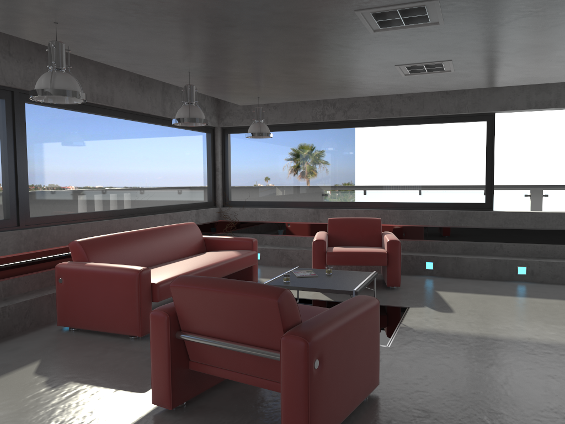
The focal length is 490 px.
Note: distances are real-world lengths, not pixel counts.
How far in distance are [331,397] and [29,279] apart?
395 cm

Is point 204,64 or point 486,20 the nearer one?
point 486,20

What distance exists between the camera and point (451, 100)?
24.7ft

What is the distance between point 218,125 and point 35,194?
4.12 metres

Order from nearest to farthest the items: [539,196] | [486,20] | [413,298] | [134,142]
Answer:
[486,20] → [413,298] → [134,142] → [539,196]

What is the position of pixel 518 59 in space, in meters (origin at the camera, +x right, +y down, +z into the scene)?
(2.34, -1.51, 4.85)

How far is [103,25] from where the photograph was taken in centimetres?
368

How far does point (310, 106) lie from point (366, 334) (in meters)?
5.84

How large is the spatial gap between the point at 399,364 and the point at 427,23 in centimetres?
265

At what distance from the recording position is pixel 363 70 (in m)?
5.30

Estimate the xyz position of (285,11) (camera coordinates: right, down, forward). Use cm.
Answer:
(2, -140, 341)

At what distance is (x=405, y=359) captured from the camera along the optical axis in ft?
13.1

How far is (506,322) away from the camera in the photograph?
5.00m

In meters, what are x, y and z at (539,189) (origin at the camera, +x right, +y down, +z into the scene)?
(4.85, -0.43, 9.25)

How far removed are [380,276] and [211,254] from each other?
2.67 meters

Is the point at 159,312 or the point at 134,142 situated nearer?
the point at 159,312

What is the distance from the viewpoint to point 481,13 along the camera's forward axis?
349 centimetres

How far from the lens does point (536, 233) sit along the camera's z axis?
23.7 ft

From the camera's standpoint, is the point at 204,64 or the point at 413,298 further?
the point at 413,298

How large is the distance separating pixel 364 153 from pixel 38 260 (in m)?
5.21

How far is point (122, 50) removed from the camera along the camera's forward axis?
438 centimetres

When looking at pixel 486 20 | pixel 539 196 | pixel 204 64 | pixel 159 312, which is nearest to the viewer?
pixel 159 312

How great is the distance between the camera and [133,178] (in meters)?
7.06
